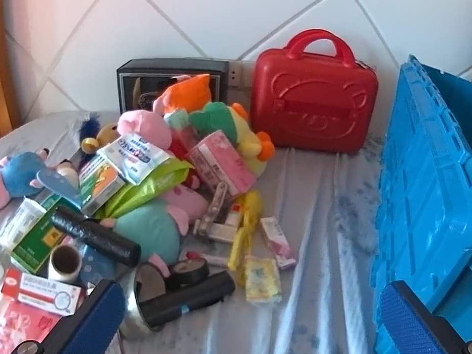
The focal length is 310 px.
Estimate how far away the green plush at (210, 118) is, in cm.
60.0
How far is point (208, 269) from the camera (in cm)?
45.0
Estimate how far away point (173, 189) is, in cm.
50.6
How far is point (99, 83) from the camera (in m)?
0.815
